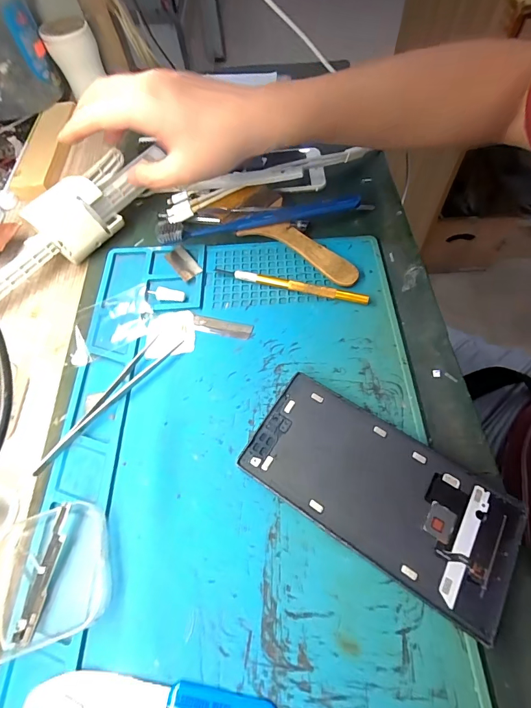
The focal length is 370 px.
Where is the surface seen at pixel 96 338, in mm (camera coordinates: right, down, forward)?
(-132, -15, 304)

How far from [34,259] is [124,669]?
0.953 feet

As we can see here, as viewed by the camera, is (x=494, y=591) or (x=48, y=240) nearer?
(x=494, y=591)

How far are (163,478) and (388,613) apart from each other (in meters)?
0.154

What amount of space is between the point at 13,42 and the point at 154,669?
0.560 meters

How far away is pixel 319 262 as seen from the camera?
31.5cm

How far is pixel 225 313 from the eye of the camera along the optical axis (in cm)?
31.0

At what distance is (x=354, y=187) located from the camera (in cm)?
36.4

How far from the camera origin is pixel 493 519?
22.3cm

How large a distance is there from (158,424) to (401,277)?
22.9 cm

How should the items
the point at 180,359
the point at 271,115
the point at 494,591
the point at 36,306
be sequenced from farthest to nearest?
the point at 36,306 > the point at 180,359 > the point at 271,115 > the point at 494,591

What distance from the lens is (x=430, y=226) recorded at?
3.282 feet

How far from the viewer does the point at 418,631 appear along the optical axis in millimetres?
213

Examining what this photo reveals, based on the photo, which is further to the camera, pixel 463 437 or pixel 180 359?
pixel 180 359

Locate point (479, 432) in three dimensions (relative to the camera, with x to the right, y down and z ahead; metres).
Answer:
(0.148, 0.052, 0.253)

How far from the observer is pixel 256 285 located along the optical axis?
32.0 centimetres

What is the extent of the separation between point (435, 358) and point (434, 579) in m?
0.142

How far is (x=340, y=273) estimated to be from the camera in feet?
1.012

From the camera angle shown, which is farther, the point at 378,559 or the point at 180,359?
the point at 180,359

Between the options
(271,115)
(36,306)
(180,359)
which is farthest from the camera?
(36,306)

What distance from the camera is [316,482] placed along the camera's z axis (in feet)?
0.794

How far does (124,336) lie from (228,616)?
0.199m

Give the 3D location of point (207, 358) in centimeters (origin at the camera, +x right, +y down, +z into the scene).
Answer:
(-4.4, 0.1, 29.5)
